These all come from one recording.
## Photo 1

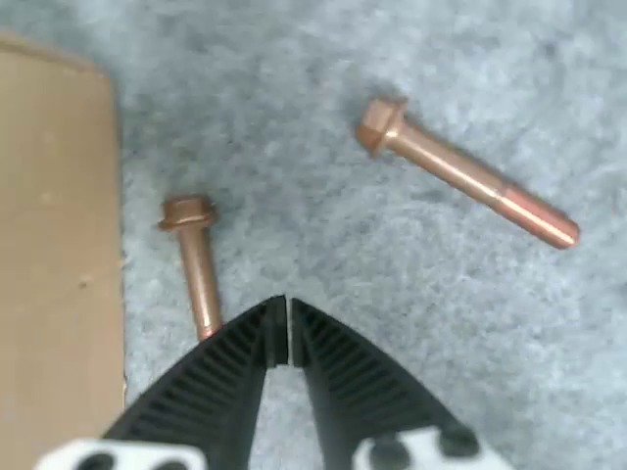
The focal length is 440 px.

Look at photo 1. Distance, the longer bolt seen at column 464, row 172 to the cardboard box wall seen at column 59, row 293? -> roughly 4.7 inches
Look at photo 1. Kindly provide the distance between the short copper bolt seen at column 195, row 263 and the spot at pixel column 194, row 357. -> roughly 2.1 inches
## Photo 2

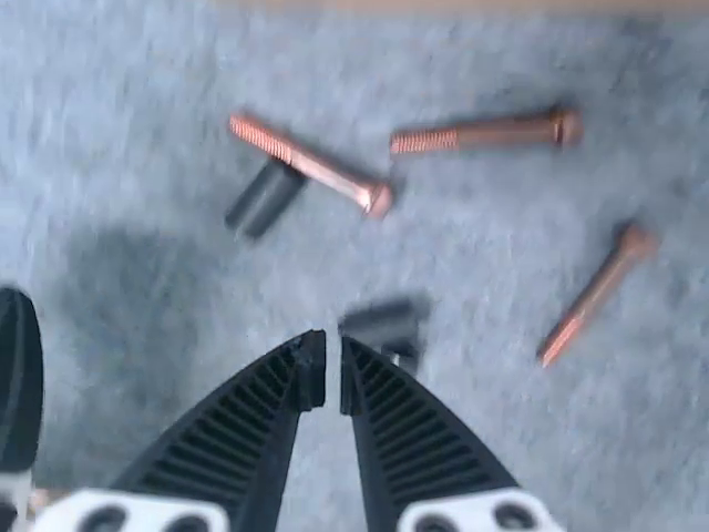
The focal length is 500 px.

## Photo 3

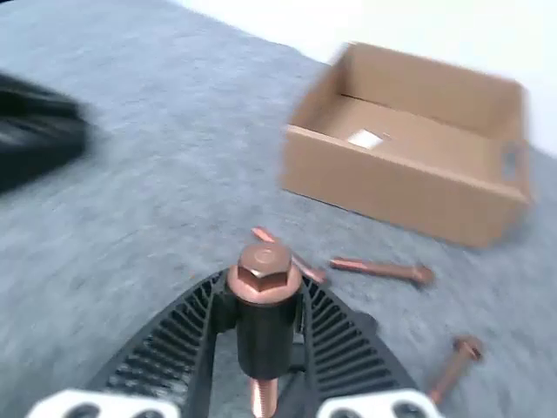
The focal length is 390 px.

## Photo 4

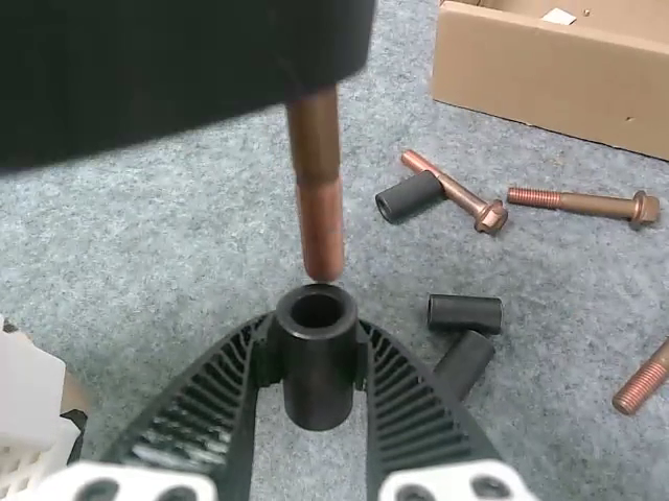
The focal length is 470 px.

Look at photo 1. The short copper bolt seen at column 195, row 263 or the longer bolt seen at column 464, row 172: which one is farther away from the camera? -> the short copper bolt
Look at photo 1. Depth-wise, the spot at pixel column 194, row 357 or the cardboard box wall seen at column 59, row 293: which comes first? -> the spot at pixel column 194, row 357
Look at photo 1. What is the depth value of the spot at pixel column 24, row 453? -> roughly 5.2 inches
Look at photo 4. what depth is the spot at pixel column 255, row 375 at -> roughly 4.4 inches
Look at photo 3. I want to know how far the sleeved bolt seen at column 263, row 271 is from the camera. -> roughly 4.5 inches
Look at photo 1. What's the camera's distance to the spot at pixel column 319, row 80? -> roughly 5.3 inches
